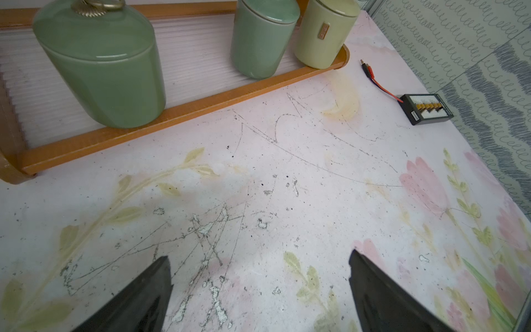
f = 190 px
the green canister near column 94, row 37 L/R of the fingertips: Left
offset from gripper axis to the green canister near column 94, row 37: Left: 12 cm, up: 10 cm
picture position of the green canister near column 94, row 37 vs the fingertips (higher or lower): Higher
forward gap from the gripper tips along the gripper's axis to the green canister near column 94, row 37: 9 cm
